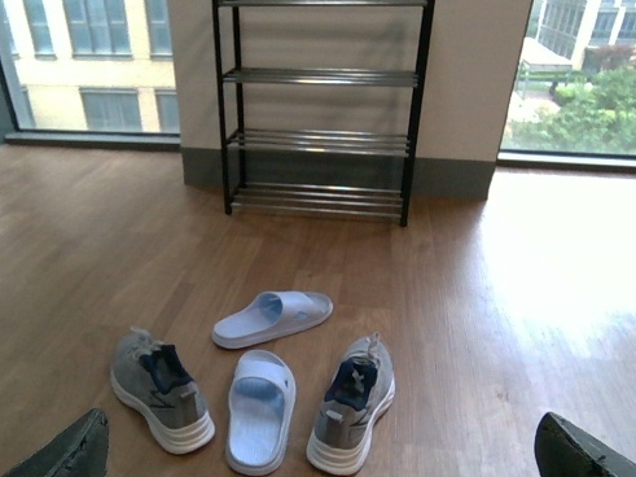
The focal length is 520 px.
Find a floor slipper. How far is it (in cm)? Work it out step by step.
Pixel: (277, 314)
Endpoints: (213, 331), (329, 298)
Apparent size = √((329 − 213)² + (331 − 298)²) = 121 px
Actual size ≈ 24.1 cm
Depth = focal length × actual size ÷ apparent size = 520 × 24.1 ÷ 121 = 103.6 cm
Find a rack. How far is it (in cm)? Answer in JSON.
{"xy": [387, 201], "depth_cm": 156.4}
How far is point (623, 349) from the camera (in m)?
0.945
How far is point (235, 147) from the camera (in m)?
1.540
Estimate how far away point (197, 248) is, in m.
1.295
